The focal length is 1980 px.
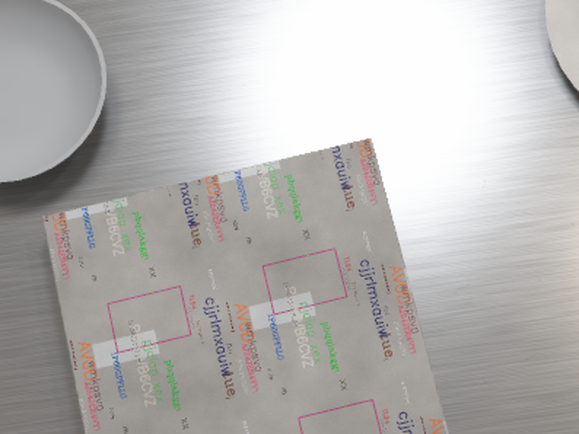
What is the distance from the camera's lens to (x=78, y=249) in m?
1.24

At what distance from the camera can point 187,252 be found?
1235 millimetres

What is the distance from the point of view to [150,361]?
1215 mm

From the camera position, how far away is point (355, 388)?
120.0 centimetres

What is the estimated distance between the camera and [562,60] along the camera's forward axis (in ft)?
4.17

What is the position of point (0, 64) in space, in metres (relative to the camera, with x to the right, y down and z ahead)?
(-0.190, -0.100, 1.310)

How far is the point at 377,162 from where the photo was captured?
124.3 centimetres

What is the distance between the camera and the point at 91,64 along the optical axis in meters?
1.29

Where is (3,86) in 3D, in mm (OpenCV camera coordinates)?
(-187, -86, 1305)

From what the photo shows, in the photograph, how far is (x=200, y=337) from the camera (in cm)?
121.7

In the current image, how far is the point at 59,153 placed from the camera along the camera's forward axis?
127.3 centimetres

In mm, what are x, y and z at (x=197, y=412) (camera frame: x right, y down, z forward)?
(-55, 118, 1203)
